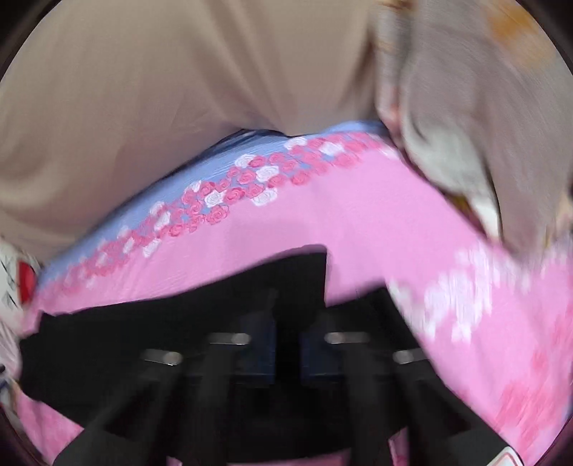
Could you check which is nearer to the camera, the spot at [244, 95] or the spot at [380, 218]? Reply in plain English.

the spot at [380, 218]

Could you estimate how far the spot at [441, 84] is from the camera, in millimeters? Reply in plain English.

It's roughly 163 mm from the lens.

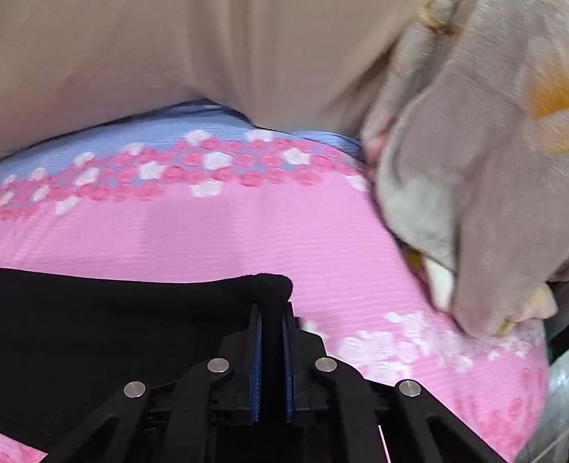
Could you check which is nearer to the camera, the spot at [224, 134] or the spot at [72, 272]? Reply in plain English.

the spot at [72, 272]

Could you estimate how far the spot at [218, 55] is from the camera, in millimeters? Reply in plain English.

It's roughly 300 mm from the lens.

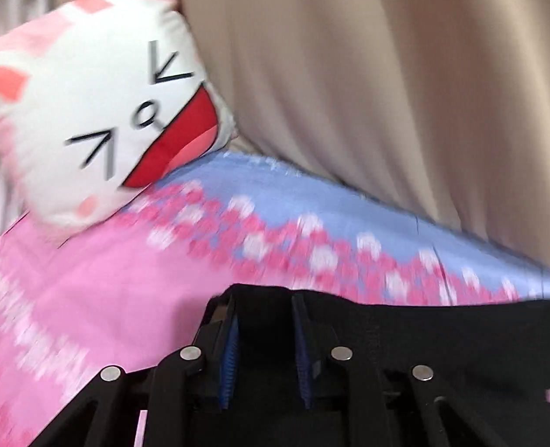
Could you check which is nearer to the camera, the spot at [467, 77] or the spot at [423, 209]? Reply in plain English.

the spot at [467, 77]

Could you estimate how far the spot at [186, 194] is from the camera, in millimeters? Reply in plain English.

It's roughly 381 mm from the lens.

